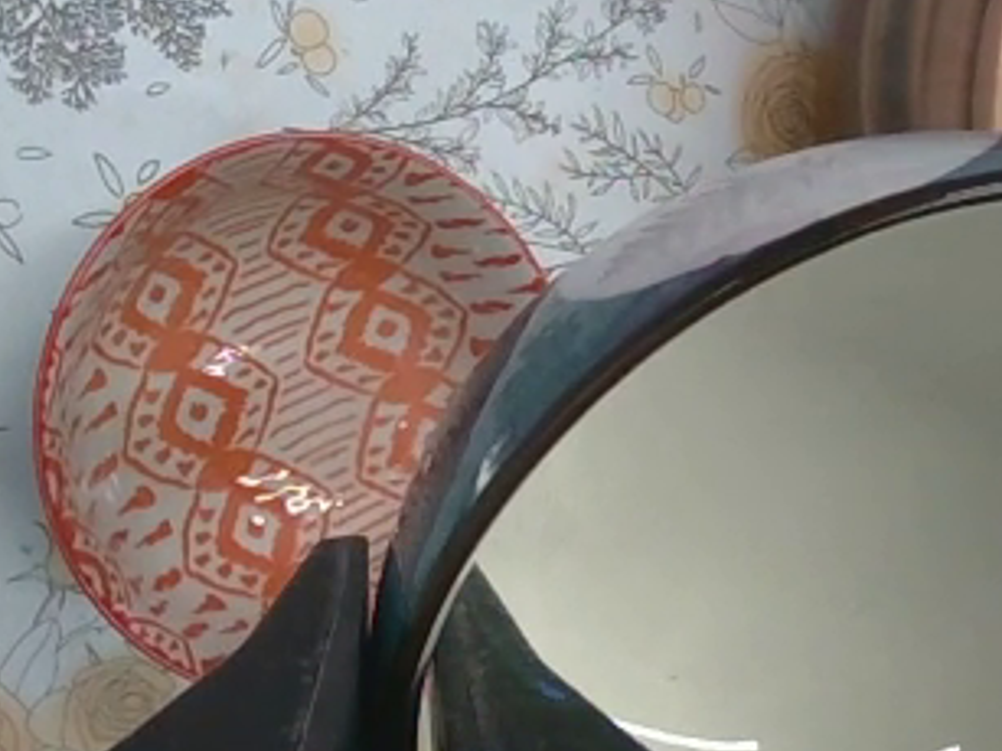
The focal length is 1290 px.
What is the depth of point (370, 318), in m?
0.307
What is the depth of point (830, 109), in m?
0.378
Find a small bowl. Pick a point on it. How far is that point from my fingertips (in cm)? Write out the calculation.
Where the fingertips would meet: at (399, 581), depth ≈ 14.9 cm
Small bowl: at (266, 334), depth ≈ 30.3 cm
Forward = object depth - fingertip depth = 30.3 - 14.9 = 15.4 cm
Right of the fingertips ≈ -3.3 cm
Down from the fingertips ≈ -4.0 cm
Total distance = sqrt(forward^2 + right^2 + down^2) = sqrt(15.4^2 + (-3.3)^2 + (-4.0)^2) = 16.2 cm
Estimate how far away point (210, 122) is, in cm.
30.4
